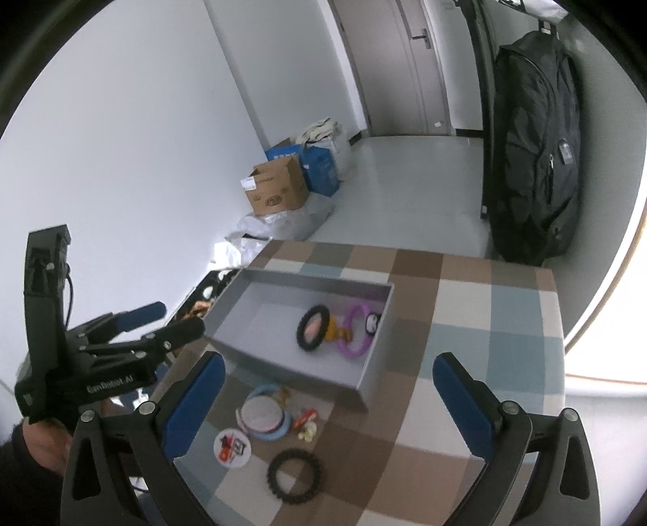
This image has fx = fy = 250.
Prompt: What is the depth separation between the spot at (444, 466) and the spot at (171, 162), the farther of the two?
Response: Around 67.7 cm, I think.

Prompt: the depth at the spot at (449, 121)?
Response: 176.3 cm, roughly.

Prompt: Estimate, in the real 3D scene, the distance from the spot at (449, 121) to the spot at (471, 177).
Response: Best guess: 102.5 cm.

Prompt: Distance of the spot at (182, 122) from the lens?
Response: I'd say 79.2 cm.

